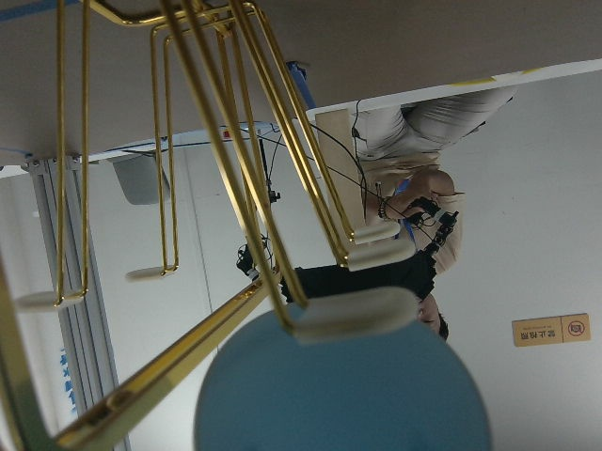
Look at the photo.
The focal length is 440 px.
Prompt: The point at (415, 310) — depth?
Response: Around 9.2 centimeters

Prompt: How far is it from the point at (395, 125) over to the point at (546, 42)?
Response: Around 99.8 centimeters

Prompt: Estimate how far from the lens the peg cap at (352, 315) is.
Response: Around 9.5 centimeters

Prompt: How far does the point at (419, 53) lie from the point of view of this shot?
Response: Around 42.9 centimeters

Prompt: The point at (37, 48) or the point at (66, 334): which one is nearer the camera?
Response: The point at (37, 48)

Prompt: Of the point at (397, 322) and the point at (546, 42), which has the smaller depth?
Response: The point at (397, 322)

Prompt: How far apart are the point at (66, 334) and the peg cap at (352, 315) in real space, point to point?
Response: Around 70.3 centimeters

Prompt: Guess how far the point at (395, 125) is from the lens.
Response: Around 145.0 centimeters

